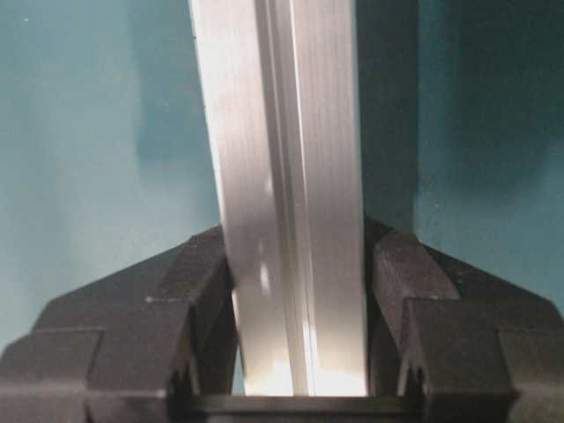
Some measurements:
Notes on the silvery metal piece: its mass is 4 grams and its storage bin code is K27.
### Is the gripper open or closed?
Partly open, around the metal strips

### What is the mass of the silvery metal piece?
4 grams

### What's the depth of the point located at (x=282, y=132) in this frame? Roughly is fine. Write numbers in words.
One hundred twelve millimetres.

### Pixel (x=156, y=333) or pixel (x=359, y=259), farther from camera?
Pixel (x=359, y=259).

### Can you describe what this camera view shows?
A long, silvery metal piece made of two side-by-side strips runs from the top of the view down between dark gripper fingers. Behind it is a plain teal surface with soft shadows. The lower part of the view is mostly taken up by the black gripper.

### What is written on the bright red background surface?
The background surface is teal, not red, and no writing is visible on it.

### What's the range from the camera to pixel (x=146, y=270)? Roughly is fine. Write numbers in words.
One hundred five millimetres.

